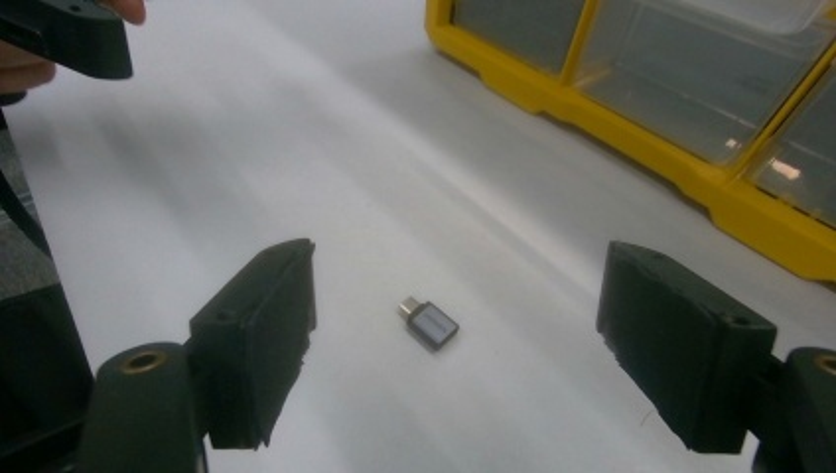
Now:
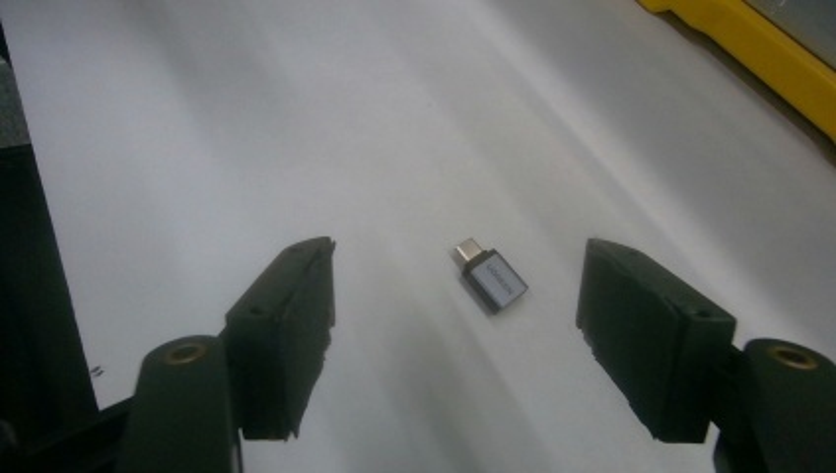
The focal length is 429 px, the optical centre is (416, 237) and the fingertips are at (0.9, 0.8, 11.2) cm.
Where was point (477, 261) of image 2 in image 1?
[416, 312]
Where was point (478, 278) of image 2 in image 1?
[418, 325]
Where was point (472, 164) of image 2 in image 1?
[406, 242]
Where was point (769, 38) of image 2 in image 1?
[616, 123]
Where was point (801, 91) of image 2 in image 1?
[650, 157]
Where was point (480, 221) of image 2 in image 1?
[416, 283]
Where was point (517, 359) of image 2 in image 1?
[458, 383]
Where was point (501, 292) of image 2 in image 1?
[438, 332]
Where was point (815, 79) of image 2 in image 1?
[655, 148]
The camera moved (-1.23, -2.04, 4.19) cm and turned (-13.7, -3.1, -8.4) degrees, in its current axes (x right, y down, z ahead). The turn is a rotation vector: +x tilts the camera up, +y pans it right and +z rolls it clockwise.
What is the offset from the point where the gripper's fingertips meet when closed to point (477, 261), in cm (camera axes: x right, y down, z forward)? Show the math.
Same point in image 1: (416, 312)
Lens distortion: small
With the camera's turn undone = (416, 312) rotated by (13.7, 3.1, 8.4) degrees = (436, 210)
Shift in y = 210 - 261 = -51 px
Pixels from centre = 210 - 237 = -27 px
Depth = (focal length * move down - pixels from centre * move ahead) / shift = (429 * (-2.04) - (-27) * 4.19) / (-51) = (-875.16 - (-113.13)) / (-51) = -762.03 / (-51) = 14.9 cm
Right of the camera = (x - centre x) * depth / focal length = (477 - 416) * 14.9 / 429 = 2.1 cm
Down from the camera = (y - centre y) * depth / focal length = (261 - 237) * 14.9 / 429 = 0.8 cm
From the fingertips = (right, down, depth) - fingertips = (2.1, 0.8, 14.9) - (0.9, 0.8, 11.2) = (1.2, 0.0, 3.7) cm
Between the fingers? no
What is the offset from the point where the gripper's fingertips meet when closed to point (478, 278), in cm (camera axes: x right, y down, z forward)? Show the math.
Same point in image 1: (418, 325)
Lens distortion: small
With the camera's turn undone = (418, 325) rotated by (13.7, 3.1, 8.4) degrees = (436, 223)
Shift in y = 223 - 278 = -55 px
Pixels from centre = 223 - 237 = -14 px
Depth = (focal length * move down - pixels from centre * move ahead) / shift = (429 * (-2.04) - (-14) * 4.19) / (-55) = (-875.16 - (-58.66)) / (-55) = -816.5 / (-55) = 14.8 cm
Right of the camera = (x - centre x) * depth / focal length = (478 - 416) * 14.8 / 429 = 2.1 cm
Down from the camera = (y - centre y) * depth / focal length = (278 - 237) * 14.8 / 429 = 1.4 cm
From the fingertips = (right, down, depth) - fingertips = (2.1, 1.4, 14.8) - (0.9, 0.8, 11.2) = (1.2, 0.6, 3.6) cm
Between the fingers? no
